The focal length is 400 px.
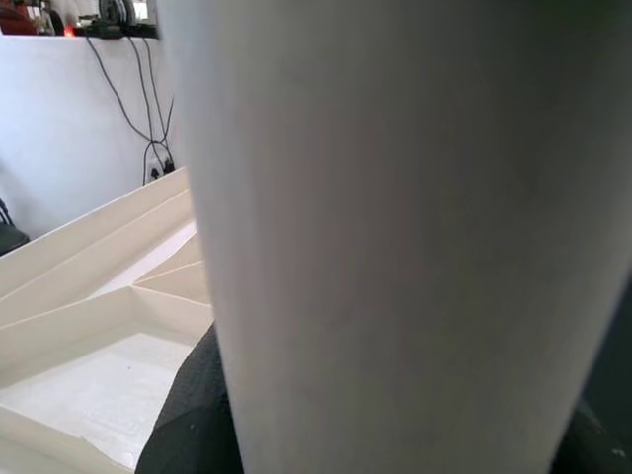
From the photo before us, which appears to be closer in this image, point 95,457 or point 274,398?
point 274,398

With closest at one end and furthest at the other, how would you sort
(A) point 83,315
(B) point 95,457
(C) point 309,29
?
(C) point 309,29 < (B) point 95,457 < (A) point 83,315

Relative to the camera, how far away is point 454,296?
0.164 feet

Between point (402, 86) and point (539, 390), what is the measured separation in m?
0.047

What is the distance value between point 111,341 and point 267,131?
0.239 metres

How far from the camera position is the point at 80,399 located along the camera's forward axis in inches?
7.91

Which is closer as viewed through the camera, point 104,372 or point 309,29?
point 309,29

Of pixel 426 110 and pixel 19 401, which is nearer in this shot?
pixel 426 110

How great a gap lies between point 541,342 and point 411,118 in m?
0.036

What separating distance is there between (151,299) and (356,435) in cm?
22.6

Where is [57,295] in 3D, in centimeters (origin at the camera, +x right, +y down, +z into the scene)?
(-17.6, 4.3, 27.0)

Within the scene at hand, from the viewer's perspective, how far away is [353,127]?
44 mm

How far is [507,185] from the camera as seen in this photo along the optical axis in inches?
1.77

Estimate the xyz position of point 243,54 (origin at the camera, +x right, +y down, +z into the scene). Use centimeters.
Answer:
(-0.8, -2.0, 4.5)

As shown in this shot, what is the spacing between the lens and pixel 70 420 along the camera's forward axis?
188mm

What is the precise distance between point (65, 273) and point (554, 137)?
31.1 cm

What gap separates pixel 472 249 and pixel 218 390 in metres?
0.046

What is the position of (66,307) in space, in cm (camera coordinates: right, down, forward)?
(-15.0, 4.5, 23.9)

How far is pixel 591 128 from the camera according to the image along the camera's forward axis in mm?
44

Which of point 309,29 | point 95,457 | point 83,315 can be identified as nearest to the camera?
point 309,29

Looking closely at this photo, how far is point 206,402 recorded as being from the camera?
0.063m

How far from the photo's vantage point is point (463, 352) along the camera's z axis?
0.174ft

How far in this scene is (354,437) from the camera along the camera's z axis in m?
0.060
